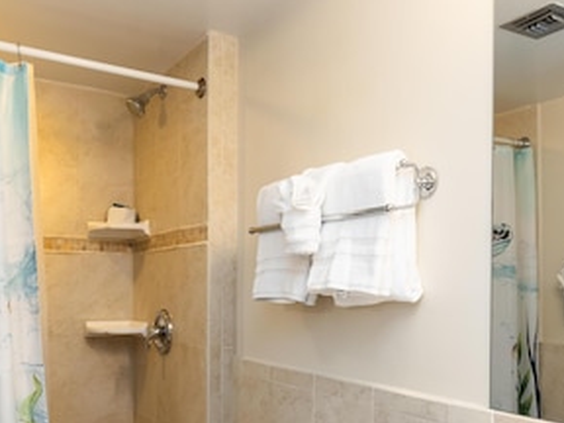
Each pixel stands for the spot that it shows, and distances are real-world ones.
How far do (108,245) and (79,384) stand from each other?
658 mm

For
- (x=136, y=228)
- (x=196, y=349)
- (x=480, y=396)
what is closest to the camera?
(x=480, y=396)

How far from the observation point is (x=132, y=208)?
285cm

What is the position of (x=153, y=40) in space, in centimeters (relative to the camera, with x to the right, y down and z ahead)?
(-47, -62, 231)

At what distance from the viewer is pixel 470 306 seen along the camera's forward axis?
124cm

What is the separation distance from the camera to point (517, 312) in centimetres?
118

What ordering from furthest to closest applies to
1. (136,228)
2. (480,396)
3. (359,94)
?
(136,228), (359,94), (480,396)

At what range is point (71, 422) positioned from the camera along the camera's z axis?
2.63 m

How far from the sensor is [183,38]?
228cm

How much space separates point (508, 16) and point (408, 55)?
0.88ft

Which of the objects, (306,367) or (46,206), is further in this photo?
(46,206)

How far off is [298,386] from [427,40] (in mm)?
1004

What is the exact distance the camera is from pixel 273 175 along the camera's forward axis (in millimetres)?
1977

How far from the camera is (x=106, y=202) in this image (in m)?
2.84

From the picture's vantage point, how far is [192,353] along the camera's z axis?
7.15 ft

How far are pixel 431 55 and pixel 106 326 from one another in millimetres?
1832

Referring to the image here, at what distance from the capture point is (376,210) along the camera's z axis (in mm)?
1358

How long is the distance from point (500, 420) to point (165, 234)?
1.67 m

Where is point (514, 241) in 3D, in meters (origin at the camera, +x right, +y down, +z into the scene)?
(0.47, 0.06, 1.19)

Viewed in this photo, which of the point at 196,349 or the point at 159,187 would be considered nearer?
the point at 196,349

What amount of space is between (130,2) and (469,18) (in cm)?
116

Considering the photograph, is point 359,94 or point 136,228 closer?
point 359,94

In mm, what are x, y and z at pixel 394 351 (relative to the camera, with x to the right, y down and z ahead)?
(274, 343, 1411)
